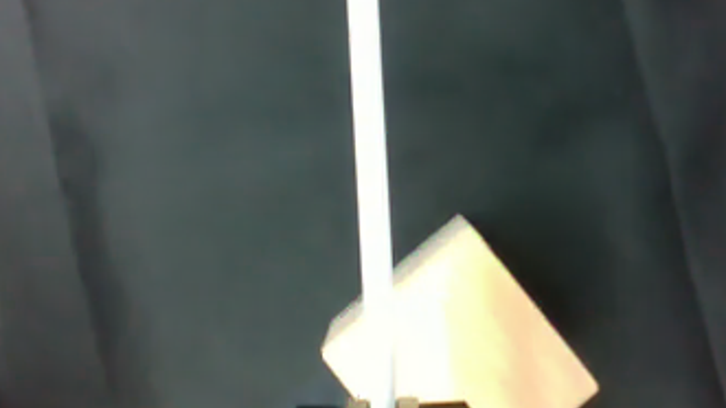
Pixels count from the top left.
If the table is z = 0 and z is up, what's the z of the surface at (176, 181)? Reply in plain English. It's 0 cm up.
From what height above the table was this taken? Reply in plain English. It's 35 cm up.
